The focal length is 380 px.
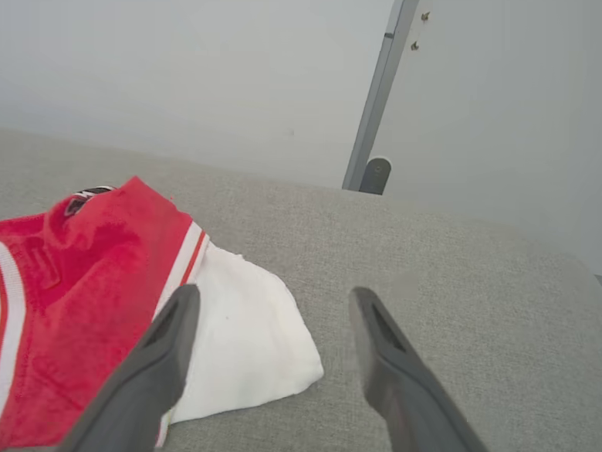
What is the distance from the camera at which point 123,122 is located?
1.990ft

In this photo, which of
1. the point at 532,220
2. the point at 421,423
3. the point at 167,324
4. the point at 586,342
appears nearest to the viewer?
the point at 421,423

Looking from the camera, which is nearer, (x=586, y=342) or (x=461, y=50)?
(x=586, y=342)

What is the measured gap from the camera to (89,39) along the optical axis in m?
0.521

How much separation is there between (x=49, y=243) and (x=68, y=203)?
30 mm

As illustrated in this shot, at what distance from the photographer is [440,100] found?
62.5 centimetres

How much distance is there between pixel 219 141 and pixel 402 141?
31.3 centimetres

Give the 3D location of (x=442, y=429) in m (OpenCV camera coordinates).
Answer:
(0.024, 0.035, 0.067)

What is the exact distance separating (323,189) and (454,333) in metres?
0.192

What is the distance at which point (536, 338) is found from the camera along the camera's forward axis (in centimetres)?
31.8

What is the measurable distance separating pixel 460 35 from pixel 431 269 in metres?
0.390

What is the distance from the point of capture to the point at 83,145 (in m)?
0.405

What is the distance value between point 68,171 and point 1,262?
193 millimetres

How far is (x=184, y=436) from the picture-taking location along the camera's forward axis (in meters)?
0.211

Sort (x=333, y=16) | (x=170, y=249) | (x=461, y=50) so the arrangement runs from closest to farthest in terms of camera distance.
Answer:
(x=170, y=249) < (x=333, y=16) < (x=461, y=50)

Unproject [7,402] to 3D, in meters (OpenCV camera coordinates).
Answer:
(-0.139, 0.084, 0.166)

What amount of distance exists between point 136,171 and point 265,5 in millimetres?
278

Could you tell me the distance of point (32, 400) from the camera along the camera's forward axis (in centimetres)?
17.1

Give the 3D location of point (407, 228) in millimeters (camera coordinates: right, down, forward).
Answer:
(104, 3, 389)

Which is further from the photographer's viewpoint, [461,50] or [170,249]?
[461,50]

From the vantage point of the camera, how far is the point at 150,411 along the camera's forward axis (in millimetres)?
76

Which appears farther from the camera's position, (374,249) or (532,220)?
(532,220)

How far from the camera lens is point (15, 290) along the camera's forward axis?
0.640 feet
